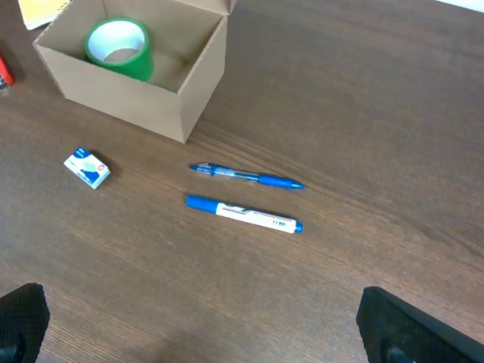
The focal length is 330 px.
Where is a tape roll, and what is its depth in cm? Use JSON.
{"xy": [120, 33], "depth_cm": 47.2}
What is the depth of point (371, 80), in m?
0.480
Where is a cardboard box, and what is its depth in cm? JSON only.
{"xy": [160, 105], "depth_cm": 37.5}
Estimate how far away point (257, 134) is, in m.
0.444
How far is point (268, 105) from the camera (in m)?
0.464
